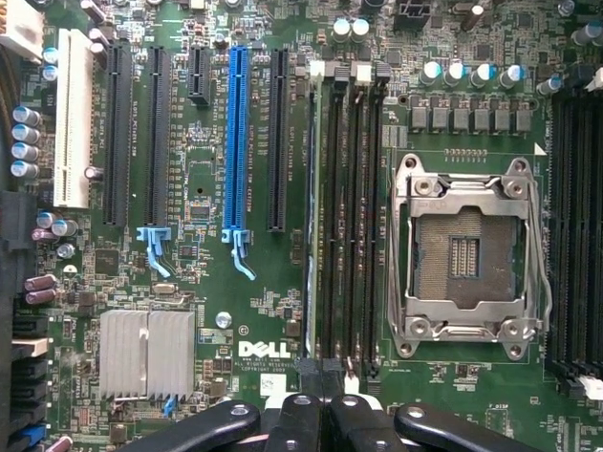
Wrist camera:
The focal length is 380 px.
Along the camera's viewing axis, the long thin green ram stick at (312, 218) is 0.183 metres out.
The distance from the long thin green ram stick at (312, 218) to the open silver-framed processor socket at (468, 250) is 0.082 metres.
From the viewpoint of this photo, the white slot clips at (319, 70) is 0.176 metres away.
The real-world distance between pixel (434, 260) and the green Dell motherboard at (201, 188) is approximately 0.125 metres.
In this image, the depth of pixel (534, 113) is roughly 0.195 metres.
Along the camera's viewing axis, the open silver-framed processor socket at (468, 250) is 0.191 metres out.
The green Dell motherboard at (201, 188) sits 0.194 metres from the camera.
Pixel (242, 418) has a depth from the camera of 0.085 metres.
